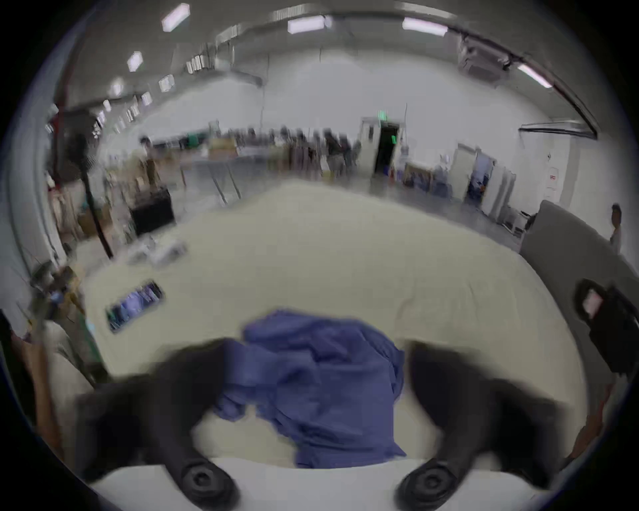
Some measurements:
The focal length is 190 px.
Camera-to-point (262, 317) range?
(A) 16.6 centimeters
(B) 35.3 centimeters
(C) 7.8 centimeters
(D) 3.7 centimeters
Answer: B
Camera-to-point (313, 159) range?
(A) 344.4 centimeters
(B) 497.7 centimeters
Answer: B
Camera-to-point (301, 273) range?
(A) 48.2 centimeters
(B) 31.0 centimeters
Answer: A
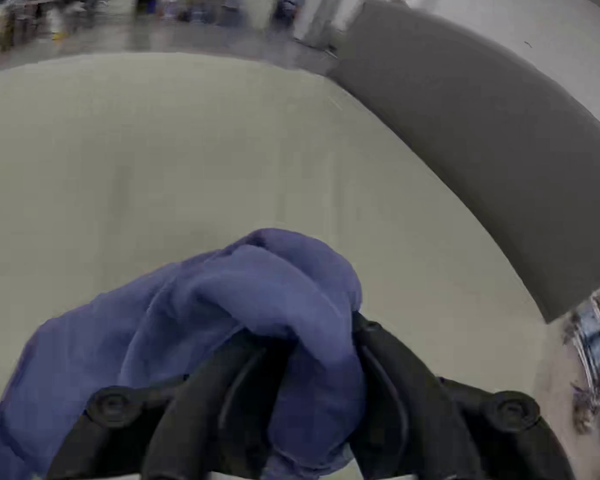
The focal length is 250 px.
Camera-to-point (132, 111) range?
(A) 18.9 centimeters
(B) 41.5 centimeters
Answer: B
Camera-to-point (168, 210) range?
(A) 63.0 centimeters
(B) 31.7 centimeters
Answer: B
Camera-to-point (168, 211) range?
(A) 16.3 centimeters
(B) 61.2 centimeters
(C) 31.6 centimeters
(D) 8.4 centimeters
Answer: C
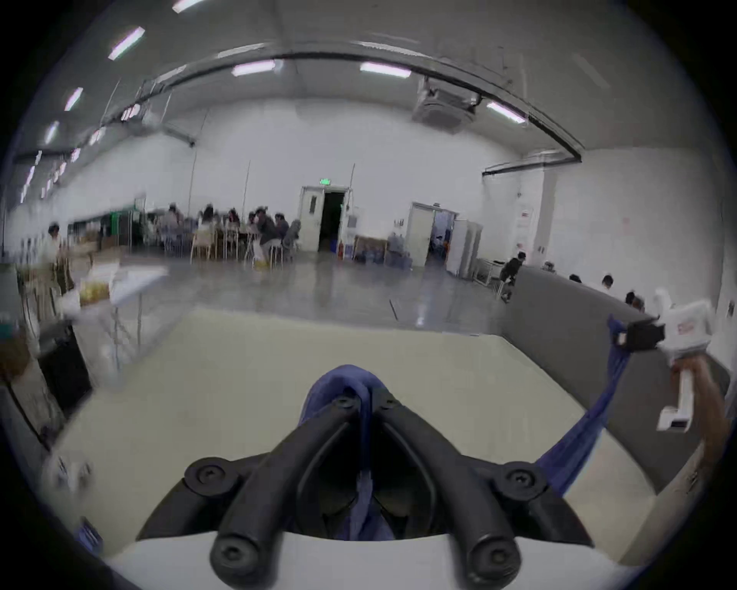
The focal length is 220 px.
Camera-to-point (506, 127) range?
(A) 1040.1 centimeters
(B) 706.6 centimeters
(C) 480.0 centimeters
Answer: C
Camera-to-point (200, 154) range?
(A) 981.8 centimeters
(B) 515.8 centimeters
Answer: B
Camera-to-point (239, 164) range?
(A) 948.3 centimeters
(B) 561.8 centimeters
Answer: B
